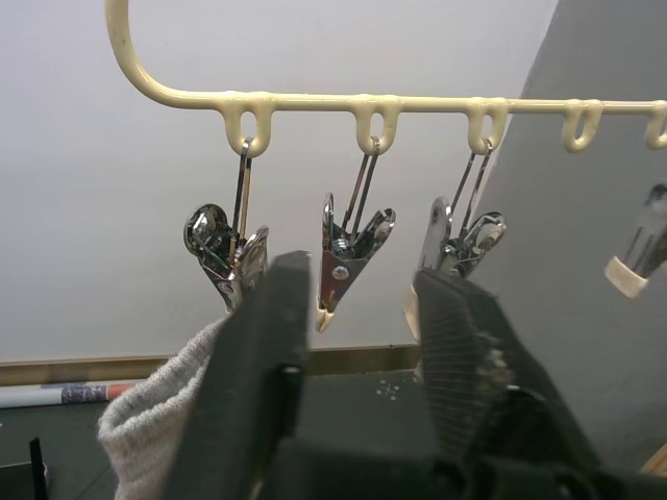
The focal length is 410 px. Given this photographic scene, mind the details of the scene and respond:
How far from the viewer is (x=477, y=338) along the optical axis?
0.071m

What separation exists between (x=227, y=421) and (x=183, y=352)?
0.370 ft

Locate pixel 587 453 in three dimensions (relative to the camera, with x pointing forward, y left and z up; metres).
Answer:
(0.058, -0.037, -0.030)

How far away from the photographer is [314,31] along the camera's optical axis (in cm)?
72.5

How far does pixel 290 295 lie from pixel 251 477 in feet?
0.109

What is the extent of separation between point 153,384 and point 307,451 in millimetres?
128

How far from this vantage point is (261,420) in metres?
0.057

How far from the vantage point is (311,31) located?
0.723m

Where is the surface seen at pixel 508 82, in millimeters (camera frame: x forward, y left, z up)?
(878, -383, 357)

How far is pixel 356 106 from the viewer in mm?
191

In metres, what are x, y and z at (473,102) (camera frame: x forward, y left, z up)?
(0.207, -0.073, 0.074)

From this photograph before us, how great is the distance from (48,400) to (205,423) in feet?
3.587

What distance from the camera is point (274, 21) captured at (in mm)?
702

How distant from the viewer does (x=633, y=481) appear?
0.048 m

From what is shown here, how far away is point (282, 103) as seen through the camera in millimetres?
187

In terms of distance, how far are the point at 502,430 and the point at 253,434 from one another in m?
0.039

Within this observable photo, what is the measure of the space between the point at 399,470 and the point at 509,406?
0.025 meters

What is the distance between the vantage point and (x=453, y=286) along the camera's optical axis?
0.282 feet
